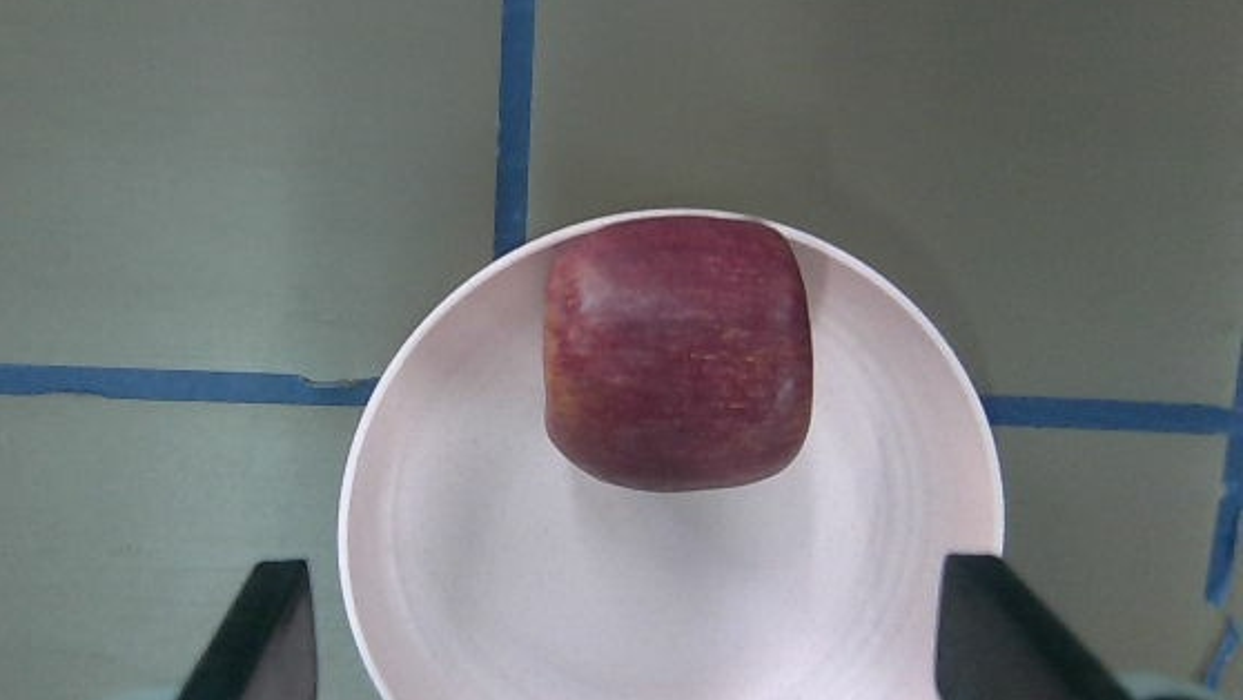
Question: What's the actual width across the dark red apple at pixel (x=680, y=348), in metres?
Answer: about 0.064 meters

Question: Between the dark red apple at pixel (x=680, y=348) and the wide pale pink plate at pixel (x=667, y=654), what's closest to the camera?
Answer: the dark red apple

